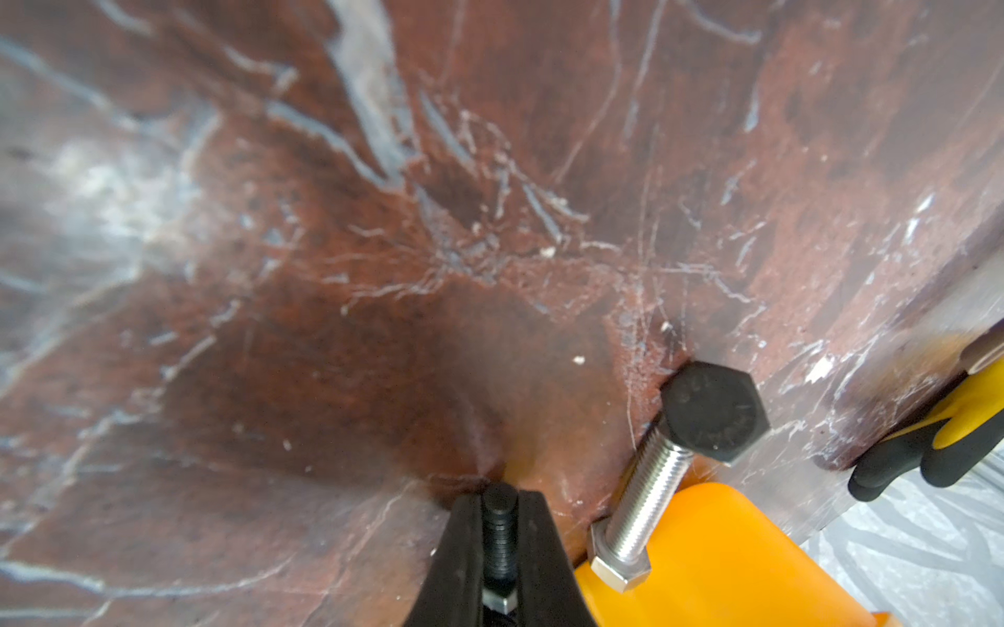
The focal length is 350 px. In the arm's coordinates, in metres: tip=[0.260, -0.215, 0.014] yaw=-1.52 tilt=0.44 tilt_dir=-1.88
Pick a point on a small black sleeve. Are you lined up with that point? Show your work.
Small black sleeve: pixel (501, 535)
Spot straight below the gripper: (500, 511)
Offset right in the picture ≈ -0.002 m
Offset up in the picture ≈ 0.002 m
Picture right, in the arm's axes = (cos(yaw), sin(yaw)) = (cos(-1.52), sin(-1.52)) = (0.051, -0.999)
Picture up, in the arm's axes = (-sin(yaw), cos(yaw)) = (0.999, 0.051)
Move = offset right * picture right + offset up * picture up = -0.002 * (0.051, -0.999) + 0.002 * (0.999, 0.051) = (0.002, 0.002) m
New position = tip + move = (0.260, -0.215) + (0.002, 0.002) = (0.262, -0.213) m
Length of the move = sqrt(0.002^2 + 0.002^2) = 0.003 m
Lined up (within 0.02 m)? 0.003 < 0.02, so yes
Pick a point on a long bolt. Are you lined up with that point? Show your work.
Long bolt: pixel (652, 488)
Spot straight below the gripper: (500, 511)
Offset right in the picture ≈ 0.052 m
Offset up in the picture ≈ -0.016 m (measured in the arm's xy plane; from this camera angle, the point appears above the landing spot)
Picture right, in the arm's axes = (cos(yaw), sin(yaw)) = (cos(-1.52), sin(-1.52)) = (0.051, -0.999)
Picture up, in the arm's axes = (-sin(yaw), cos(yaw)) = (0.999, 0.051)
Move = offset right * picture right + offset up * picture up = 0.052 * (0.051, -0.999) + (-0.016) * (0.999, 0.051) = (-0.013, -0.053) m
New position = tip + move = (0.260, -0.215) + (-0.013, -0.053) = (0.247, -0.268) m
Length of the move = sqrt((-0.013)^2 + (-0.053)^2) = 0.055 m
Lined up (within 0.02 m)? 0.055 >= 0.02, so no
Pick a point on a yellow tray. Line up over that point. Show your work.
Yellow tray: pixel (734, 554)
Spot straight below the gripper: (500, 511)
Offset right in the picture ≈ 0.084 m
Offset up in the picture ≈ -0.047 m
Picture right, in the arm's axes = (cos(yaw), sin(yaw)) = (cos(-1.52), sin(-1.52)) = (0.051, -0.999)
Picture up, in the arm's axes = (-sin(yaw), cos(yaw)) = (0.999, 0.051)
Move = offset right * picture right + offset up * picture up = 0.084 * (0.051, -0.999) + (-0.047) * (0.999, 0.051) = (-0.043, -0.086) m
New position = tip + move = (0.260, -0.215) + (-0.043, -0.086) = (0.217, -0.301) m
Length of the move = sqrt((-0.043)^2 + (-0.086)^2) = 0.096 m
Already lined up (within 0.02 m)? 0.096 >= 0.02, so no
